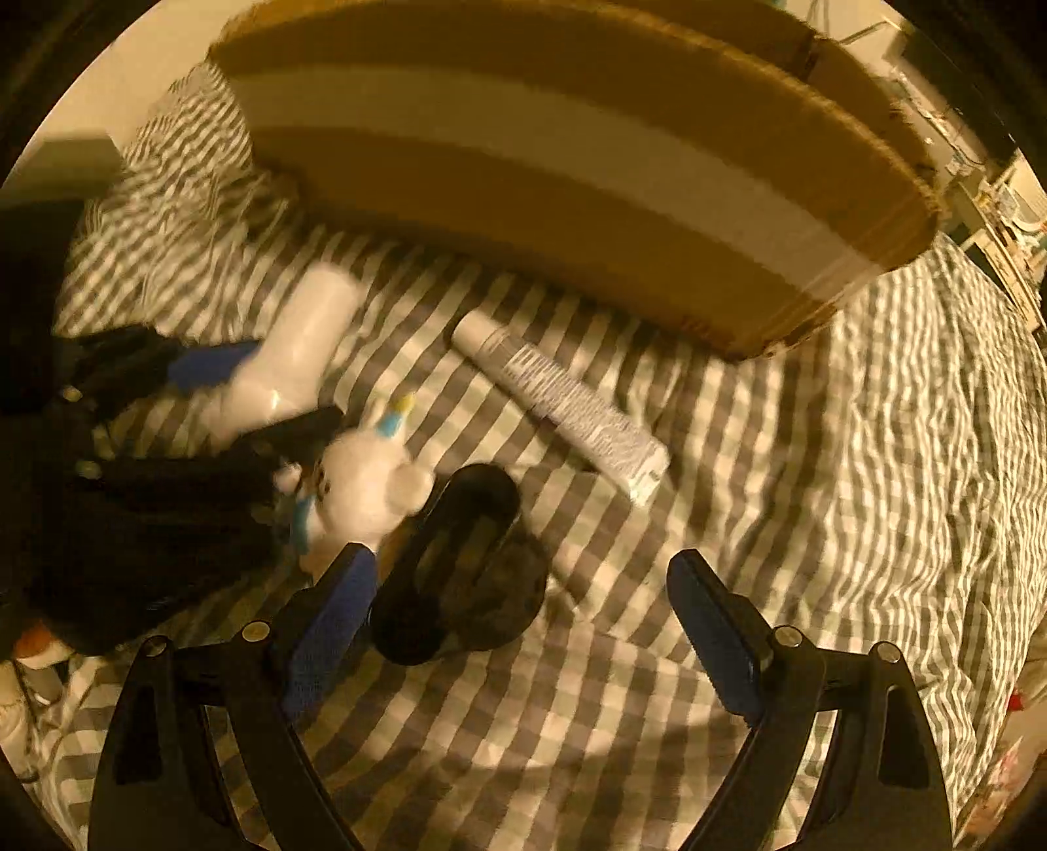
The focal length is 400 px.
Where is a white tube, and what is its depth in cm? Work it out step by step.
Pixel: (597, 429)
Endpoints: (465, 316), (659, 482)
Size in the image = sqrt((659 - 465)^2 + (482 - 316)^2) = 255 px
True size ≈ 11.2 cm
Distance = focal length * true size / size in the image = 400 * 11.2 / 255 = 17.6 cm
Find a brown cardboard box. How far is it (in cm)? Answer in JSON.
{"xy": [703, 167], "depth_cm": 9.0}
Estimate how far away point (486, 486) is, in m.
0.157
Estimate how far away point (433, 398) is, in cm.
17.2
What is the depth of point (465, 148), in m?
0.113
